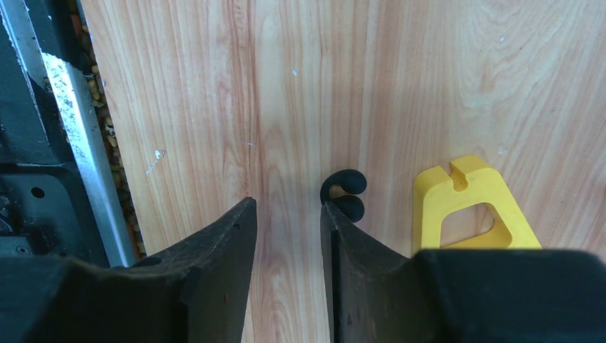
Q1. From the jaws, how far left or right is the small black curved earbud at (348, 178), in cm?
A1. 3.0 centimeters to the right

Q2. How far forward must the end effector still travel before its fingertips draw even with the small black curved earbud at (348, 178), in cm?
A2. 1.2 centimeters

